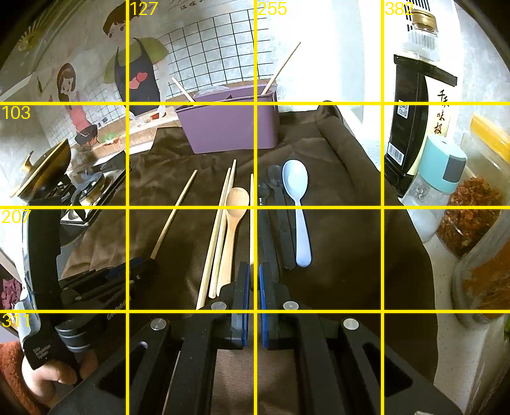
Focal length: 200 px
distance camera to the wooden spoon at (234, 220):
0.23 meters
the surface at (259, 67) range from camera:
0.36 meters
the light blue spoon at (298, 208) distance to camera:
0.23 meters
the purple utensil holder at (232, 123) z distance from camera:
0.31 meters
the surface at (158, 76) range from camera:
0.39 meters
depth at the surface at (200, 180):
0.31 meters
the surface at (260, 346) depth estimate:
0.13 meters
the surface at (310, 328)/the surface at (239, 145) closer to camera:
the surface at (310, 328)
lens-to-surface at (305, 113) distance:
0.40 meters
